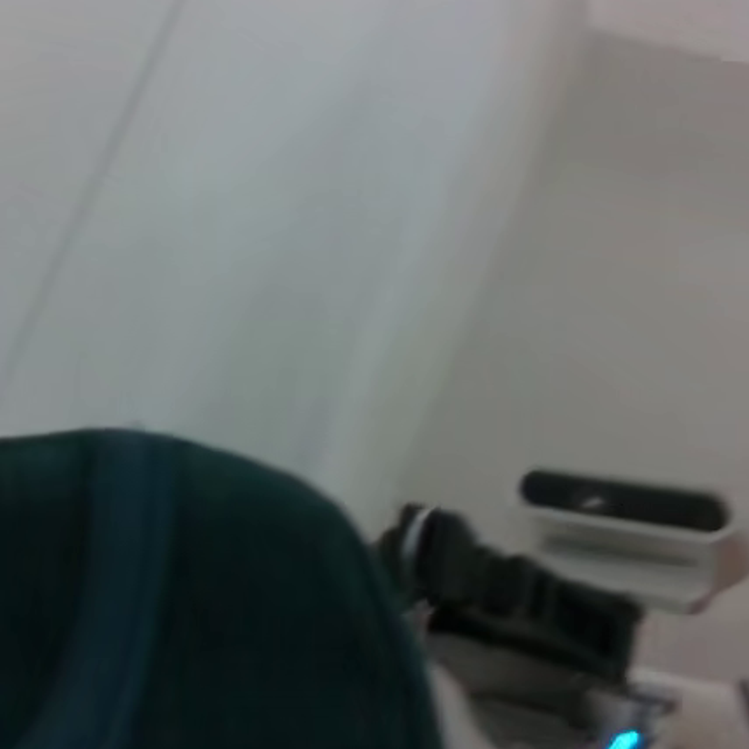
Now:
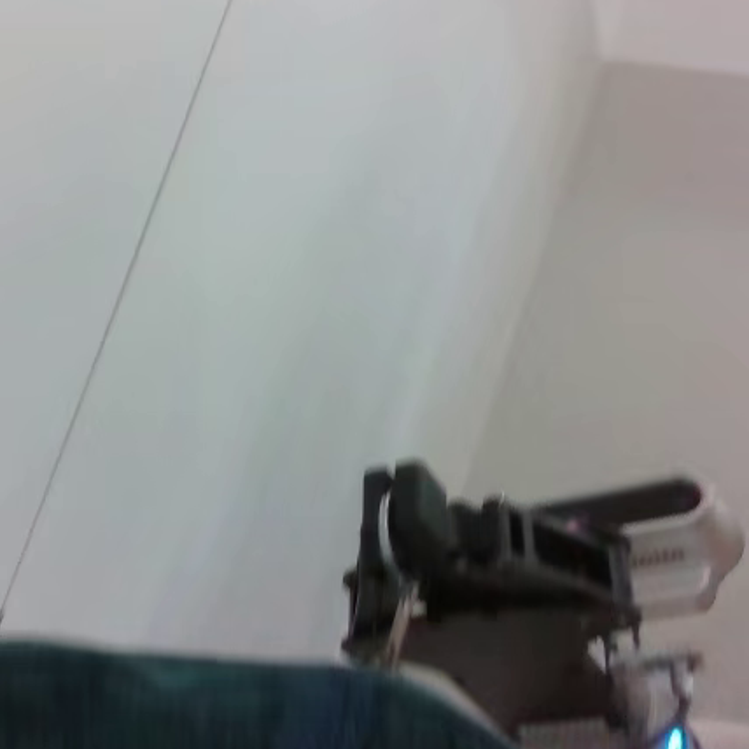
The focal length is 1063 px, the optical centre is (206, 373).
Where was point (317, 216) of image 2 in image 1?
[295, 144]
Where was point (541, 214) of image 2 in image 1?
[520, 171]
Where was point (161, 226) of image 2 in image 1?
[137, 134]
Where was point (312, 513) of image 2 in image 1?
[262, 440]
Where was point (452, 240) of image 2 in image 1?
[428, 186]
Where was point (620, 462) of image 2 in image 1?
[567, 422]
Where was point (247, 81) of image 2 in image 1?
out of view
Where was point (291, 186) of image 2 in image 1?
[271, 110]
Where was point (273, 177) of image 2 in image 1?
[254, 99]
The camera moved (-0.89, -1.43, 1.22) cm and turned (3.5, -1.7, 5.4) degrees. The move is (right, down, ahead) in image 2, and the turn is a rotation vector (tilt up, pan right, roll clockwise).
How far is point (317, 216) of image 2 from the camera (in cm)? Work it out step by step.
In image 1: (295, 144)
Lens distortion: small
Corrected for the turn = (295, 144) rotated by (-3.5, 1.7, -5.4) degrees = (307, 202)
Shift in y = 202 − 216 = -14 px
Pixels from centre = 202 − 373 = -171 px
Depth = (focal length × move down − pixels from centre × move ahead) ÷ shift = (1063 × (-1.43) − (-171) × 1.22) ÷ (-14) = (-1520.09 − (-208.62)) ÷ (-14) = -1311.47 ÷ (-14) = 93.7 cm
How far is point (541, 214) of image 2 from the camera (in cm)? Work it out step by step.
In image 1: (520, 171)
Lens distortion: small
Corrected for the turn = (520, 171) rotated by (-3.5, 1.7, -5.4) degrees = (534, 206)
Shift in y = 206 − 214 = -8 px, too small to triangulate
Depth ≈ 155.9 cm
